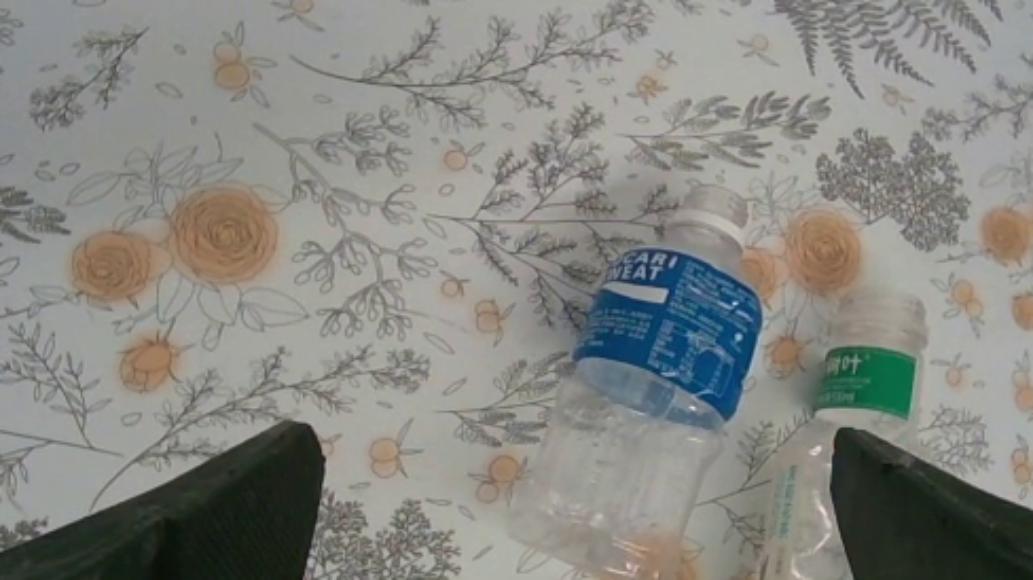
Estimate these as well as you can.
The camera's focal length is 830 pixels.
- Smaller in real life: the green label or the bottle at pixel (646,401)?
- The green label.
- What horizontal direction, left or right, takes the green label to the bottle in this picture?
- Left.
